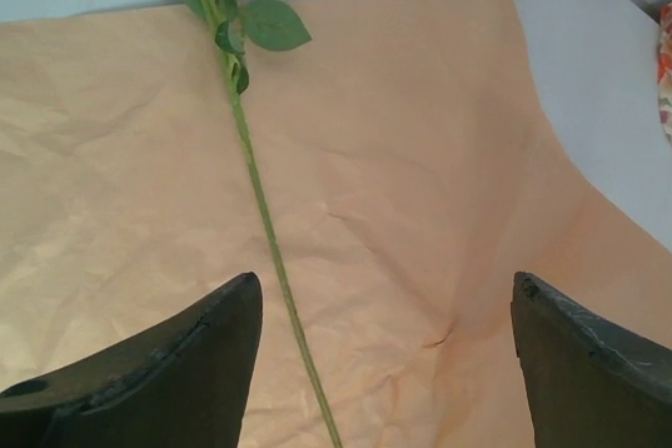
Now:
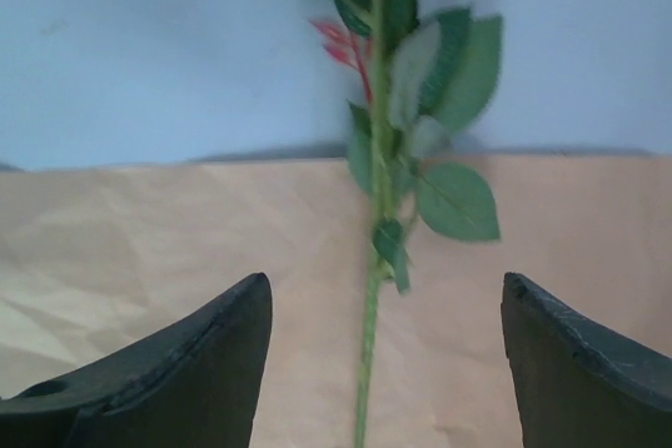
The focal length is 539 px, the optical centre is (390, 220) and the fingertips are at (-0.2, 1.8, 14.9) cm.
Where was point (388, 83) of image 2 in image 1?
out of view
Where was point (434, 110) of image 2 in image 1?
out of view
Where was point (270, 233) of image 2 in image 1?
[144, 58]
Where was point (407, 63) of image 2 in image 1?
out of view
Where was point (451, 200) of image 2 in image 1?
[269, 25]
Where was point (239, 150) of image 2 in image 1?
[105, 5]
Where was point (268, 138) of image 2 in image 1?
out of view
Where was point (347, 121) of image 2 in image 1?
out of view
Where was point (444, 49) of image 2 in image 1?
out of view
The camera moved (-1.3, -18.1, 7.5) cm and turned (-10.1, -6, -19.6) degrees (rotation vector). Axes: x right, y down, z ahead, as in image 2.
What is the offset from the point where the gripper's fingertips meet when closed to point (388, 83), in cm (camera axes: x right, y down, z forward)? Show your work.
Match in image 1: out of view, so can't triangulate
Estimated depth: about 18.9 cm
Right of the camera = (x - centre x) * depth / focal length = (388 - 390) * 18.9 / 539 = -0.1 cm
Down from the camera = (y - centre y) * depth / focal length = (83 - 220) * 18.9 / 539 = -4.8 cm
Offset = (right, down, depth) - fingertips = (-0.1, -4.8, 18.9) - (-0.2, 1.8, 14.9) = (0.1, -6.6, 4.0) cm
Would closing now pinch that exact spot? no
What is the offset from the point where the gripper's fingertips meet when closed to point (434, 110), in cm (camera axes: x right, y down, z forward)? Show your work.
Match in image 1: out of view, so can't triangulate
Estimated depth: about 21.6 cm
Right of the camera = (x - centre x) * depth / focal length = (434 - 390) * 21.6 / 539 = 1.8 cm
Down from the camera = (y - centre y) * depth / focal length = (110 - 220) * 21.6 / 539 = -4.4 cm
Offset = (right, down, depth) - fingertips = (1.8, -4.4, 21.6) - (-0.2, 1.8, 14.9) = (2.0, -6.2, 6.7) cm
Would closing now pinch that exact spot? no
